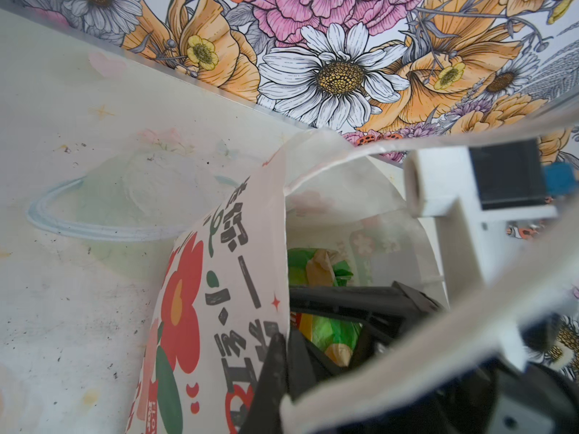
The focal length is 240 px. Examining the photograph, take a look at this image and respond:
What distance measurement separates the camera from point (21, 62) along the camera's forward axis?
0.33 metres

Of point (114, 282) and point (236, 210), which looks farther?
point (114, 282)

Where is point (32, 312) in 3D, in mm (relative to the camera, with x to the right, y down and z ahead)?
(-267, 92, 252)

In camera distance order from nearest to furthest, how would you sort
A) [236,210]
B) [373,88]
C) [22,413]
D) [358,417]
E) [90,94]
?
[358,417] → [236,210] → [22,413] → [90,94] → [373,88]

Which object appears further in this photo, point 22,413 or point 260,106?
point 260,106

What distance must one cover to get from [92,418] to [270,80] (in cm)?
56.5

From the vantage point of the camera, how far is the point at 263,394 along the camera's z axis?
0.07 metres

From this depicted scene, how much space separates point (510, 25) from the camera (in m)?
0.47

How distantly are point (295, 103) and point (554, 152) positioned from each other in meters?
0.70

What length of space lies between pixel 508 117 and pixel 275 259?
2.943ft

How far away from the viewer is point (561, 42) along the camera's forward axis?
0.51 m

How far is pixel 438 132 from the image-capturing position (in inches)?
28.30

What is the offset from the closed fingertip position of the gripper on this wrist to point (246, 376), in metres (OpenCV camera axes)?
(-0.016, 0.016, 0.010)

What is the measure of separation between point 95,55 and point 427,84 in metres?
0.67

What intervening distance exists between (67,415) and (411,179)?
1.186 ft

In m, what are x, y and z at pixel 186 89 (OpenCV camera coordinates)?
(-0.198, -0.228, 0.458)

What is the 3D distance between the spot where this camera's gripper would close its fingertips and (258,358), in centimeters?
1.4

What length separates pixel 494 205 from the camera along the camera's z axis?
0.328 feet

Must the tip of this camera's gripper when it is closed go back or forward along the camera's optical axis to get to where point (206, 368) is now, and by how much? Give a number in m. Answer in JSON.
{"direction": "forward", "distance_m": 0.034}

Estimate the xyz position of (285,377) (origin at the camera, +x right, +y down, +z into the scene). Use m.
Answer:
(-0.001, 0.045, 0.074)

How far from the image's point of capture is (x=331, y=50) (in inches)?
18.78

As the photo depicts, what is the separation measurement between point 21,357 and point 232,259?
0.28m

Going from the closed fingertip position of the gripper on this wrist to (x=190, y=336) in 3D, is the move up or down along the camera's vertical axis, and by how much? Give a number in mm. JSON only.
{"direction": "down", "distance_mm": 19}

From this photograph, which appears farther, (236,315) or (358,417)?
(236,315)

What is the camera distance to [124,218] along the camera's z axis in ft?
1.07

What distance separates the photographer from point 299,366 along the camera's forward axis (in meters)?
0.07

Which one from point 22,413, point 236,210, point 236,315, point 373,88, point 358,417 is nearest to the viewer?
point 358,417
